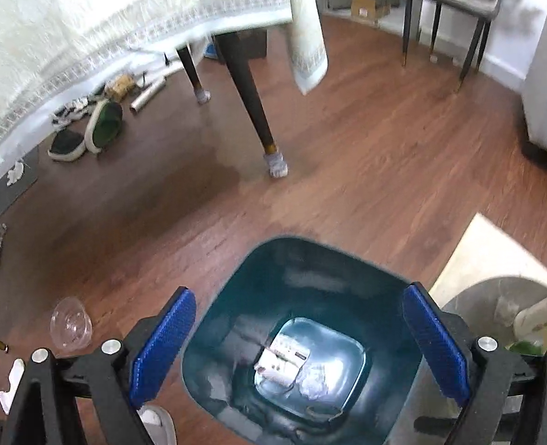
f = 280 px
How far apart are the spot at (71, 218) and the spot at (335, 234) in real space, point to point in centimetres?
82.9
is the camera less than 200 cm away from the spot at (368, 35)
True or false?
true
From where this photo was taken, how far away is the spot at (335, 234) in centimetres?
64.9
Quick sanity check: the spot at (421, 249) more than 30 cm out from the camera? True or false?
true
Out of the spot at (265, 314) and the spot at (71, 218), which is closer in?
spot at (265, 314)
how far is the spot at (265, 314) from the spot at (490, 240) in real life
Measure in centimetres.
59.3
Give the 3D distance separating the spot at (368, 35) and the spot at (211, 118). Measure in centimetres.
116.8
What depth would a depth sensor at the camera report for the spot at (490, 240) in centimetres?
57.7
